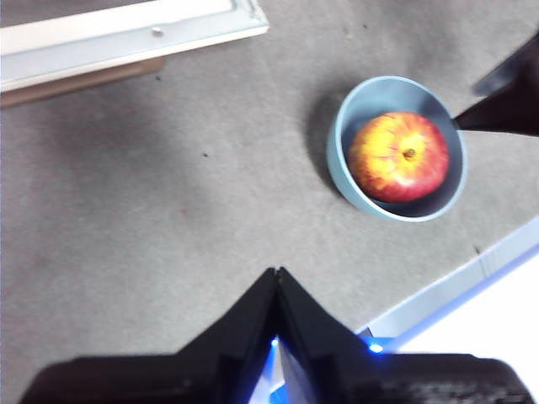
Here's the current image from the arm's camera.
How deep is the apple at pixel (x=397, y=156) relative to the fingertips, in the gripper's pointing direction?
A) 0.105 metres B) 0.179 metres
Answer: B
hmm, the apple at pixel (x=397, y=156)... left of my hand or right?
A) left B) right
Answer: B
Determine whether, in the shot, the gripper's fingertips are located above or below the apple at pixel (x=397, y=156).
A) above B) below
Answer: B
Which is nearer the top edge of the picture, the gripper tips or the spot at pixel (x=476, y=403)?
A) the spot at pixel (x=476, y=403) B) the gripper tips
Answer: B
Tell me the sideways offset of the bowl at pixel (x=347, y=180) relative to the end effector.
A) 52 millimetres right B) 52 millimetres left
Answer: A
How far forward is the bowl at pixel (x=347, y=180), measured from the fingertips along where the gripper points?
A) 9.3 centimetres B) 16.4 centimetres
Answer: B
